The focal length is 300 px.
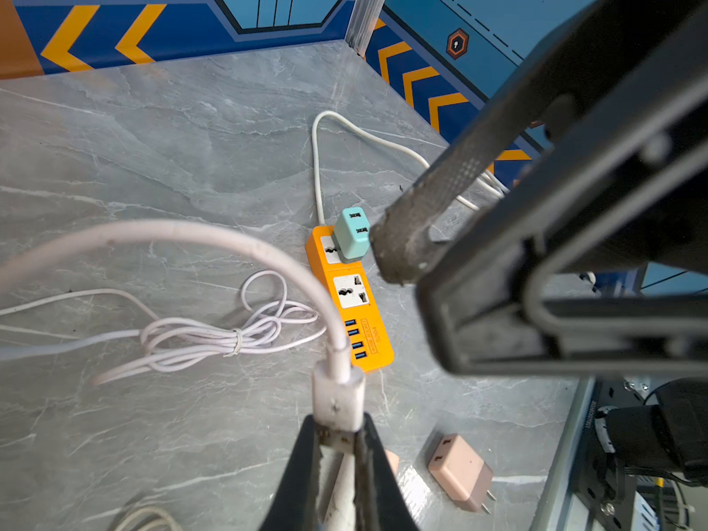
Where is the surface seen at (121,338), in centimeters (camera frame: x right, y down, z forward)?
(-20.0, 5.8, 24.5)

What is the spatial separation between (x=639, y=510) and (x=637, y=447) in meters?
0.075

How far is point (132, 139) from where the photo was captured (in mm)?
337

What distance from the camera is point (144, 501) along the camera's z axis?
8.18 inches

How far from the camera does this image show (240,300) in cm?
29.9

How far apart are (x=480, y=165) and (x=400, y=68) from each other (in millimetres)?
713

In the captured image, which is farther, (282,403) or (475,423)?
(475,423)

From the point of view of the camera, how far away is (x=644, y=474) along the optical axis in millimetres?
357

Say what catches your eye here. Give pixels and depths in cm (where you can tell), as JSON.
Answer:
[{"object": "white cable", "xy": [198, 340]}, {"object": "power strip", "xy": [348, 294], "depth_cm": 31.5}, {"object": "teal adapter", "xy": [351, 232], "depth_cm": 30.0}]

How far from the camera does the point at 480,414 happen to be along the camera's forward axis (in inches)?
13.55

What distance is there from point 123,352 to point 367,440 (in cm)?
25.8

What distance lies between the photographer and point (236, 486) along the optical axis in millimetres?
232

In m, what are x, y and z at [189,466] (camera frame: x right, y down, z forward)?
(-0.128, 0.145, 0.226)

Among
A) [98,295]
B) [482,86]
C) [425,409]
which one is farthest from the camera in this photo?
[482,86]

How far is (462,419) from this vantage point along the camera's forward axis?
33.4cm

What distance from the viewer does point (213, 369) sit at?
261 mm

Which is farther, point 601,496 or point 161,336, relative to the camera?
point 601,496

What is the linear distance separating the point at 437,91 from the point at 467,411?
589 mm
